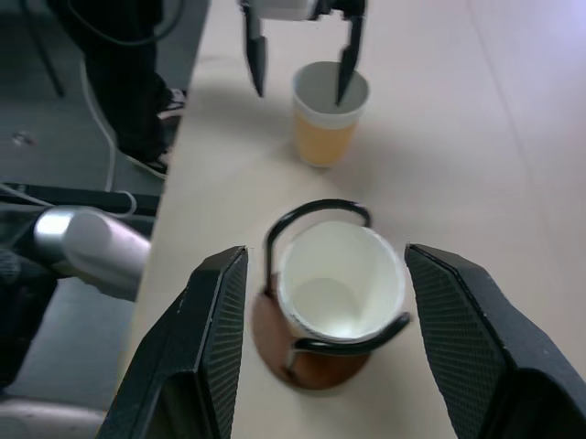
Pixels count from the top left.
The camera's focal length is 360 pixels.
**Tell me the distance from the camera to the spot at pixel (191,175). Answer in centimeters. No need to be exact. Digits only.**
36

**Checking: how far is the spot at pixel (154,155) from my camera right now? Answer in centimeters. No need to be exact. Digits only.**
123

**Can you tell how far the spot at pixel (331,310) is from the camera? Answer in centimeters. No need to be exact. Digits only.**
30

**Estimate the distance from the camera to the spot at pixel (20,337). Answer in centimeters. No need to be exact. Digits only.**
36

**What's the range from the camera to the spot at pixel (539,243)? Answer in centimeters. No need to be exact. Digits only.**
35

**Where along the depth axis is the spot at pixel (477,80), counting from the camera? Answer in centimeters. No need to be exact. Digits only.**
47

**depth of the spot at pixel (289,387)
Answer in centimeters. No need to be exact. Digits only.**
27

